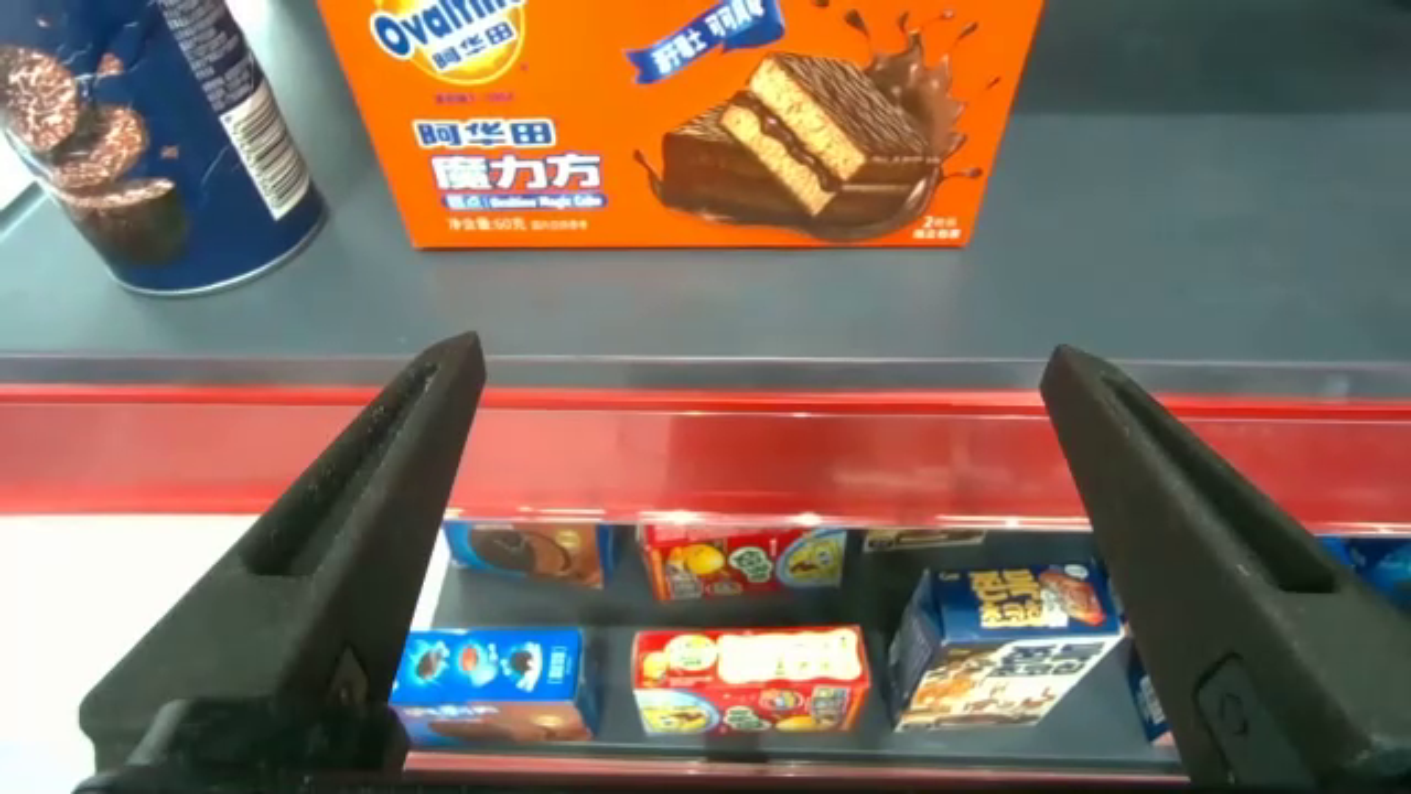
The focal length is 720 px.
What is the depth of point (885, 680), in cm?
54.2
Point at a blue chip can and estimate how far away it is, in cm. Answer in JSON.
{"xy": [155, 133], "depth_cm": 18.9}
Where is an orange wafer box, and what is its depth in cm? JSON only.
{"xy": [684, 122], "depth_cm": 20.1}
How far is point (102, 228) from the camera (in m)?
0.197
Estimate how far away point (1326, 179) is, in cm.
24.7
